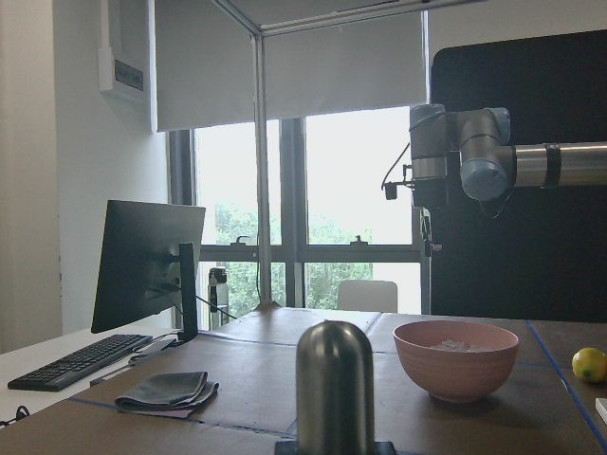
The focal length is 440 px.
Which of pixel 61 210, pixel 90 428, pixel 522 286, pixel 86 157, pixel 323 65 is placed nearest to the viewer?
pixel 90 428

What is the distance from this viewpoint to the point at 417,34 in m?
2.40

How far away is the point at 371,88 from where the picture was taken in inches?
98.03

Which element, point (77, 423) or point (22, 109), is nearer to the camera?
point (77, 423)

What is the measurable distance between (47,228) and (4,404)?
1437mm

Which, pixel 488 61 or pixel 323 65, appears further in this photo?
pixel 323 65

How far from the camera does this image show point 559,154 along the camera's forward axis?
0.75 m

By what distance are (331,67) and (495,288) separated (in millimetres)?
1504

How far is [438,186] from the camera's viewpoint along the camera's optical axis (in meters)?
0.90

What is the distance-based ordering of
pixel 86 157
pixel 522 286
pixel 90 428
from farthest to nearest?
1. pixel 86 157
2. pixel 522 286
3. pixel 90 428

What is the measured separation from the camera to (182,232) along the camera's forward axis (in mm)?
1361

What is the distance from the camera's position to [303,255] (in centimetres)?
287.8

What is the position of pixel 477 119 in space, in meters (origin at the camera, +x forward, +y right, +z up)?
(0.857, 0.337, 0.214)

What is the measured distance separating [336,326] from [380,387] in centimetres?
67.1

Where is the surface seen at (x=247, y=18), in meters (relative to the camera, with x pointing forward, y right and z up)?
(1.352, -0.175, 0.649)

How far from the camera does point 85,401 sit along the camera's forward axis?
726mm

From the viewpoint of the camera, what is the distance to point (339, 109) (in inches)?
100.39

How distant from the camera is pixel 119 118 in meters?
2.60

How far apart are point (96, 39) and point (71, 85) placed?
1.161 ft

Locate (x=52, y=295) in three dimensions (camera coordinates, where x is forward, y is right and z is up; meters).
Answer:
(2.202, -1.257, -0.326)

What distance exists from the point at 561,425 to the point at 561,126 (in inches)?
73.43

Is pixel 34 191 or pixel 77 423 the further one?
pixel 34 191

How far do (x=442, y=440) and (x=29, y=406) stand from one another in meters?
0.87
